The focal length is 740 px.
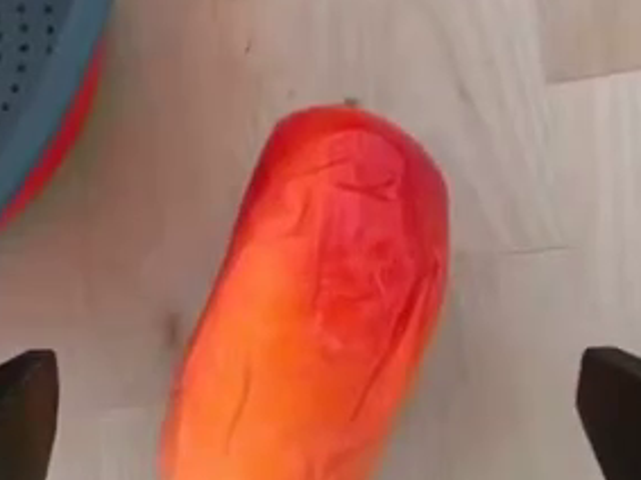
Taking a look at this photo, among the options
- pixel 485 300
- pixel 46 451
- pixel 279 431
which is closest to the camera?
pixel 46 451

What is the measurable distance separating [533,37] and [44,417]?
0.177 meters

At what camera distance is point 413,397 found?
20.8cm

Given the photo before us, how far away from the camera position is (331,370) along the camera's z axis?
0.163 meters

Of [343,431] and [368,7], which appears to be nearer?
[343,431]

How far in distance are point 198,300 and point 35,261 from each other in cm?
5.4

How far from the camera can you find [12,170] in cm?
13.8

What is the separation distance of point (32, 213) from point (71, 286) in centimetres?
2.6

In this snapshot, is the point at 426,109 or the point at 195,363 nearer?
the point at 195,363

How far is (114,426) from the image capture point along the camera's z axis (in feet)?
0.699

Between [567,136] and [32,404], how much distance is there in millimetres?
169

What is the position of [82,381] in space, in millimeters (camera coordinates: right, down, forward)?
(-72, 43, 215)

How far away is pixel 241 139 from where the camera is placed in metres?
0.220

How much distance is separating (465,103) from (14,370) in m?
0.159

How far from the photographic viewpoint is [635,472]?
0.098 meters

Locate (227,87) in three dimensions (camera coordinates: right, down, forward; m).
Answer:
(-0.029, -0.046, 0.222)

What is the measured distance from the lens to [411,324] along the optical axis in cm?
16.8

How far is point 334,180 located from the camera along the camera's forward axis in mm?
168

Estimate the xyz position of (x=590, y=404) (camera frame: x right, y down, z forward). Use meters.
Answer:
(0.039, 0.024, 0.110)

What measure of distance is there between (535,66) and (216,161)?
9.6 centimetres

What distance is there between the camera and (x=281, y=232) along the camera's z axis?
0.165m

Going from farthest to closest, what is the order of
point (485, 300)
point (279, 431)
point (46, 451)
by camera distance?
point (485, 300)
point (279, 431)
point (46, 451)
